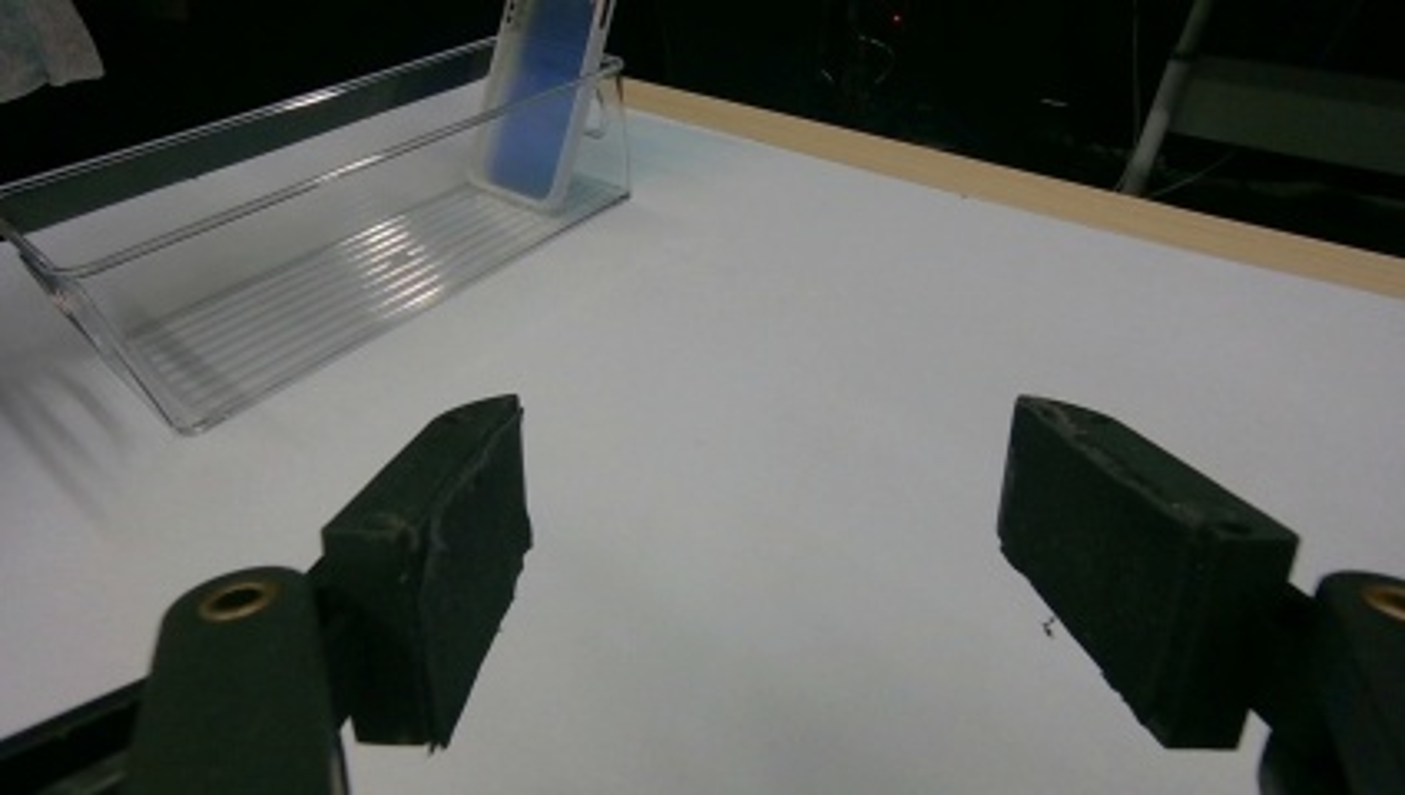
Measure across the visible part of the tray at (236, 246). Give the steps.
Actual size ≈ 25.6 cm
Edge pixels: (70, 318), (624, 149)
Size in the image = sqrt((624 - 70)^2 + (318 - 149)^2) = 579 px
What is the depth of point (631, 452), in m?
0.26
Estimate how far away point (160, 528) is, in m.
0.24
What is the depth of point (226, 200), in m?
0.34
